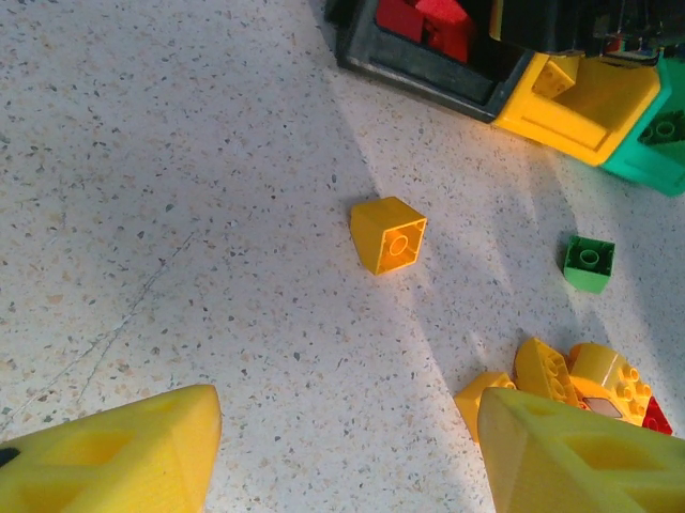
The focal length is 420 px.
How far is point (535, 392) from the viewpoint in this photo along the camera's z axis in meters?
0.260

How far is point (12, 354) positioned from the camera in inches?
6.31

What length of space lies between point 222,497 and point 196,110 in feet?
0.619

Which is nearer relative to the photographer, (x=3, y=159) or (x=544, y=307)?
(x=3, y=159)

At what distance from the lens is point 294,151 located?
24.1 centimetres

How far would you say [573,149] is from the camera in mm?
304

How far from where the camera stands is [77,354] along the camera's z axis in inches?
6.70

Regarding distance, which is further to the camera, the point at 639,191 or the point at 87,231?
the point at 639,191

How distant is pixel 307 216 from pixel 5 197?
136 millimetres

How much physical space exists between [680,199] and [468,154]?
31.6 centimetres

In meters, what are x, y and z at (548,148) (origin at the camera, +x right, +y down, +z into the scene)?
(0.180, -0.094, 0.361)

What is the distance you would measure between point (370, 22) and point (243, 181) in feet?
0.382

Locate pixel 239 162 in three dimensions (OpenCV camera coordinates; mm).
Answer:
(-55, -50, 223)

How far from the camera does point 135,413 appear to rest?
0.247 ft

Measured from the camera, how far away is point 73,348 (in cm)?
17.0

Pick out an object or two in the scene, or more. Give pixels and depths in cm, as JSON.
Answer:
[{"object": "yellow rectangular plastic bin", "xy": [568, 118], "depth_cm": 28.9}, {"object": "speckled tabletop", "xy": [161, 214], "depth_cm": 19.8}]

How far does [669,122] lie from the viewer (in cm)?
34.7

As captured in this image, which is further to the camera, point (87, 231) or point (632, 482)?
point (87, 231)
